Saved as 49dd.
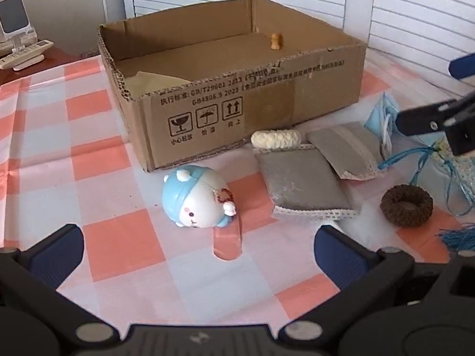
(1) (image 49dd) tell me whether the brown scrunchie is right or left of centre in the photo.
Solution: right
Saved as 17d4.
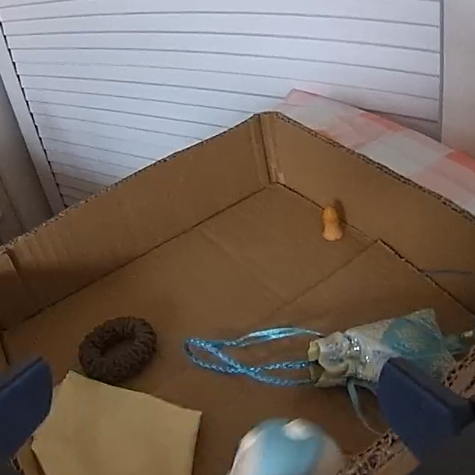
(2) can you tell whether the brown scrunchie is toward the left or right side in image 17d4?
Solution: left
